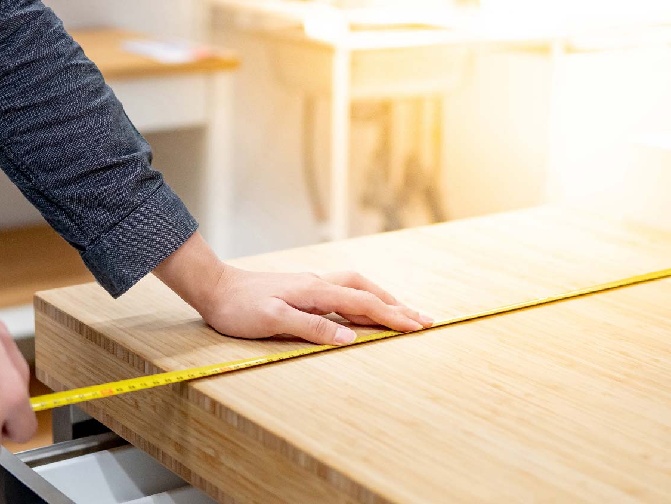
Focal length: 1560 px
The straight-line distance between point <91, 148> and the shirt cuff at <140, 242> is 0.3 feet.
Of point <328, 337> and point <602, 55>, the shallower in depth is point <328, 337>.
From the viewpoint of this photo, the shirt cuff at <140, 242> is 4.7 feet away.
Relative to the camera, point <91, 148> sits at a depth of 4.7 feet.
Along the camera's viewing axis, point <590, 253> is 5.2 feet out.
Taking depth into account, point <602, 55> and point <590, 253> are 0.9 feet apart.
